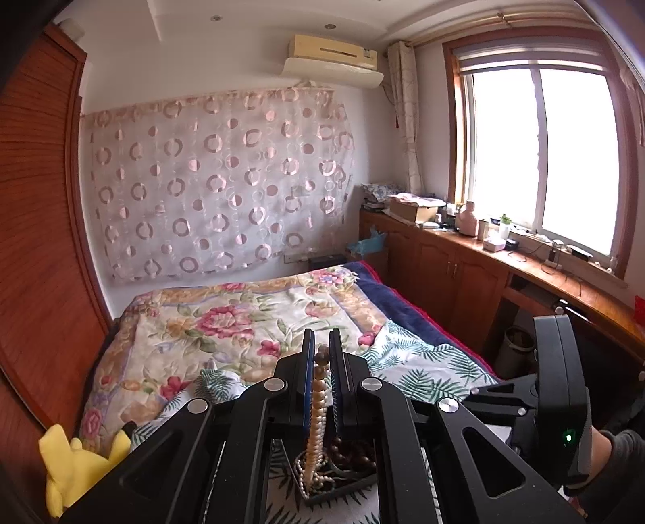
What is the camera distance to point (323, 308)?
118.4cm

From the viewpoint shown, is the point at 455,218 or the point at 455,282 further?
the point at 455,218

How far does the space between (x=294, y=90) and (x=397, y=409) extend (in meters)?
2.224

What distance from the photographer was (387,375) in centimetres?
44.1

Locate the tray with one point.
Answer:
[343,490]

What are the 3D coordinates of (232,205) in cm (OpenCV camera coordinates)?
(-71.3, -54.7, 183.3)

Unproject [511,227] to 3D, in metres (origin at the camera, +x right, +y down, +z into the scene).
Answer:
(1.313, -0.328, 1.327)

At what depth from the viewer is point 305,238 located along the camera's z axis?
2.178 meters

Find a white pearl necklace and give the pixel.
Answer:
(317,423)

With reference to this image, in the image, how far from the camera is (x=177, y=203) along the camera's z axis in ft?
5.371

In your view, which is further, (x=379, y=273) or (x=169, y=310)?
(x=379, y=273)

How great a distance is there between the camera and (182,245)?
1.771 m

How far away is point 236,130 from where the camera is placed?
1608 millimetres

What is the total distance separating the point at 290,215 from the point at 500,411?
6.737 ft

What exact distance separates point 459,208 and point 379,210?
0.751 m

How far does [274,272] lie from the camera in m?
2.202

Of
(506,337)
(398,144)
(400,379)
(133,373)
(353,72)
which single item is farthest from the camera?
(398,144)

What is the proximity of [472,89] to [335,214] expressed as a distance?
5.604 ft

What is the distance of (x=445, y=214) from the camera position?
1731mm
